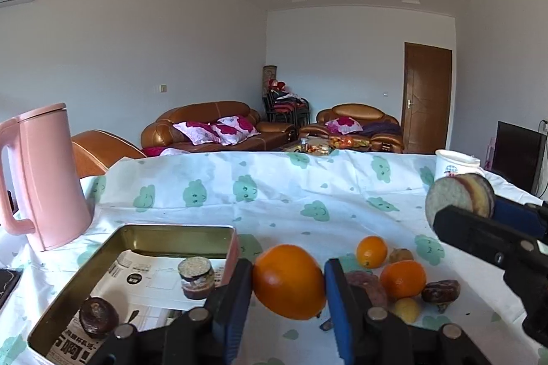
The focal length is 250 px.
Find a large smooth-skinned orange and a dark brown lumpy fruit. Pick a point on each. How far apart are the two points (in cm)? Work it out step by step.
Large smooth-skinned orange: pixel (289, 281), depth ≈ 10.7 cm
Dark brown lumpy fruit: pixel (441, 293), depth ≈ 19.5 cm
Difference across the image ≈ 15.1 cm
Depth difference = 19.5 − 10.7 = 8.8 cm
Distance = √(difference across the image² + depth difference²) = √(15.1² + 8.8²) = 17.5 cm
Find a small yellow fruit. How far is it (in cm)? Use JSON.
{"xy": [407, 309], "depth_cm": 18.8}
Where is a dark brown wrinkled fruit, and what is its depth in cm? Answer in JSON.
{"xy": [98, 315], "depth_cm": 15.5}
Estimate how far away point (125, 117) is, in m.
2.155
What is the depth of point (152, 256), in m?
0.278
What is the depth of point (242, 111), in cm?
356.3
